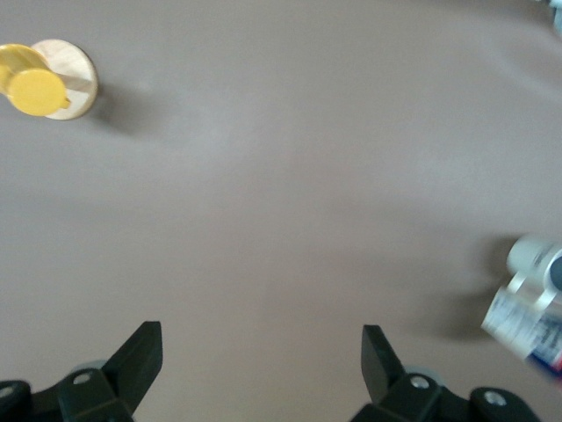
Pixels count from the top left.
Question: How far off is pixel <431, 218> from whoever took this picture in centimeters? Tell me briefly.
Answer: Around 59.6 cm.

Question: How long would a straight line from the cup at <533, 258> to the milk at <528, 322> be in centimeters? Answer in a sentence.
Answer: I get 10.6 cm.

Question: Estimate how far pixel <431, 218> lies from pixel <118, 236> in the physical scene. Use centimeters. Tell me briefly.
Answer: About 56.3 cm apart.

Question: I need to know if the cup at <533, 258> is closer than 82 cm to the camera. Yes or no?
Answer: yes

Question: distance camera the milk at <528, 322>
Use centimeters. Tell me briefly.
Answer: About 55.3 cm.

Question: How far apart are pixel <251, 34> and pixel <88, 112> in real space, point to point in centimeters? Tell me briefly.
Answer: About 31.4 cm, straight-line.

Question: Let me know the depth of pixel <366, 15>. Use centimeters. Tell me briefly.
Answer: 55.3 cm or so.

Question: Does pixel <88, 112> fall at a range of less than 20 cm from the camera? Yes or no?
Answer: no

